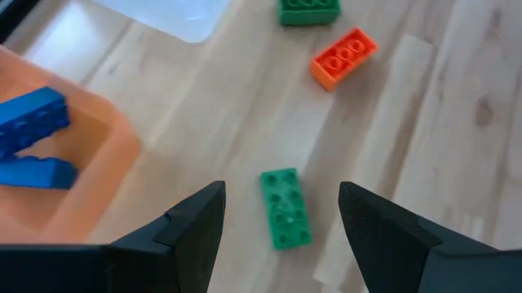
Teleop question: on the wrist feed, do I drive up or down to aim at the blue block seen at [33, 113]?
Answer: Up
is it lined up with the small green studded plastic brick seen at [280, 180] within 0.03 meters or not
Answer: No
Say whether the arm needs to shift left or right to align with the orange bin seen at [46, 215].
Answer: Left
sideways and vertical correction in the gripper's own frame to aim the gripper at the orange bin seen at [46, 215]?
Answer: Left by 0.193 meters; down by 0.072 meters
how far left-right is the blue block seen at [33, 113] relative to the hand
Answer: Left by 0.185 meters
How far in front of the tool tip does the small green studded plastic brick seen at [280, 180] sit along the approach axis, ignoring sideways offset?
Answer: 0.103 meters
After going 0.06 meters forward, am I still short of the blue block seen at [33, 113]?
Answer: Yes
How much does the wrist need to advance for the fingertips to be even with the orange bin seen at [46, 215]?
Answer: 0.091 meters
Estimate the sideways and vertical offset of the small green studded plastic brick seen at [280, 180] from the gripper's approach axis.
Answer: Right by 0.004 meters; down by 0.045 meters
